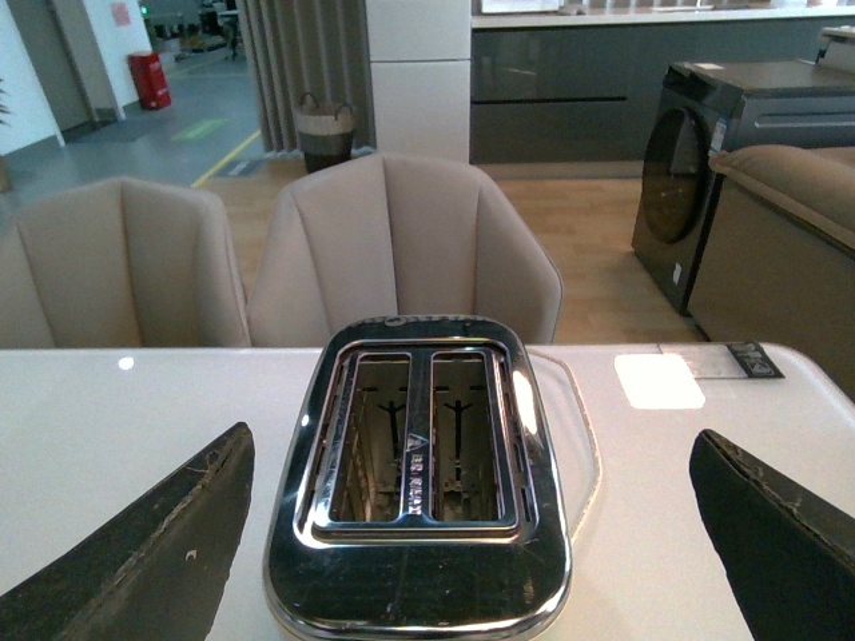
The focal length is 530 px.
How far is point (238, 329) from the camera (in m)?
0.760
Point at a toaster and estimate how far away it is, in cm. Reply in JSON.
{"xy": [413, 596], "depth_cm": 23.1}
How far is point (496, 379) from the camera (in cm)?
35.9
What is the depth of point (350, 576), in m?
0.240
